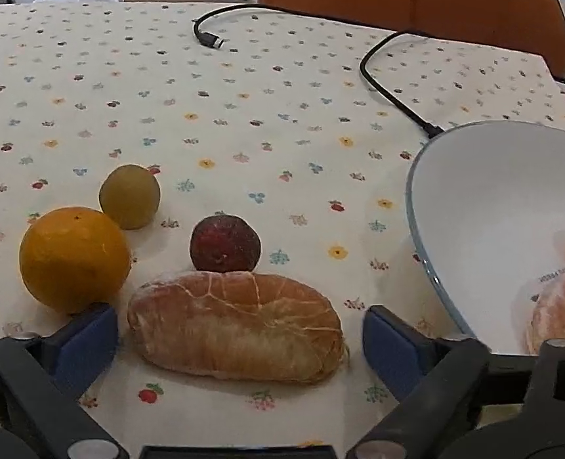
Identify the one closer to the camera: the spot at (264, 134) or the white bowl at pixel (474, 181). white bowl at pixel (474, 181)
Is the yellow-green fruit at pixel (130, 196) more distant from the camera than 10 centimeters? yes
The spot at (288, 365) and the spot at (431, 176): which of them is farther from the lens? spot at (431, 176)
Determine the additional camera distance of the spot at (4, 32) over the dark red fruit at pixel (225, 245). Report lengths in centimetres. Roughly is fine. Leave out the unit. 19
